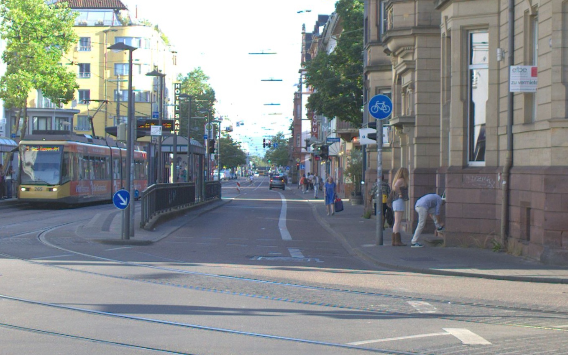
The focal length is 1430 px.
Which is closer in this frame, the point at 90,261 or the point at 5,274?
the point at 5,274

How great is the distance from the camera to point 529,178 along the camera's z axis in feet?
93.5

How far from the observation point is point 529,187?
2850 cm

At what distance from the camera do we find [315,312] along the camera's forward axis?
15.9 metres

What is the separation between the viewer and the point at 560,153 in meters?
25.9

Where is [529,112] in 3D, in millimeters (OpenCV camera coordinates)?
(4924, -1302, 28895)

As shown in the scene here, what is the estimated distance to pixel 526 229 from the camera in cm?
2856

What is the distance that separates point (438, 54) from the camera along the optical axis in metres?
38.8

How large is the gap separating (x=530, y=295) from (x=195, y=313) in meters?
5.21

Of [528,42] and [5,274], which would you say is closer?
[5,274]

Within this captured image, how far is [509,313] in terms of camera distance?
1599 cm

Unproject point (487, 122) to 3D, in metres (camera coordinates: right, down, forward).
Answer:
(4.76, -1.27, 33.58)

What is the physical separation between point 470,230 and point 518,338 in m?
17.5

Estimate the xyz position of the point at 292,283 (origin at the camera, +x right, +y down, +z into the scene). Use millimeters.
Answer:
(125, 1442, 19543)

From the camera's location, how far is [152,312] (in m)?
15.4

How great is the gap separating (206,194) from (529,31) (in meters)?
31.6

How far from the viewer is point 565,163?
25.0m

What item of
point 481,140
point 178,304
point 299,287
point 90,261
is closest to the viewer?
point 178,304

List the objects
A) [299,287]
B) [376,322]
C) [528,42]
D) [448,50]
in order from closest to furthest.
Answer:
[376,322]
[299,287]
[528,42]
[448,50]

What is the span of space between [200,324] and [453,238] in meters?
17.5

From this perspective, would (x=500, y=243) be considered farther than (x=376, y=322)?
Yes

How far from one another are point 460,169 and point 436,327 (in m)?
16.9

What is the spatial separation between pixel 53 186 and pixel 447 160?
2733 centimetres
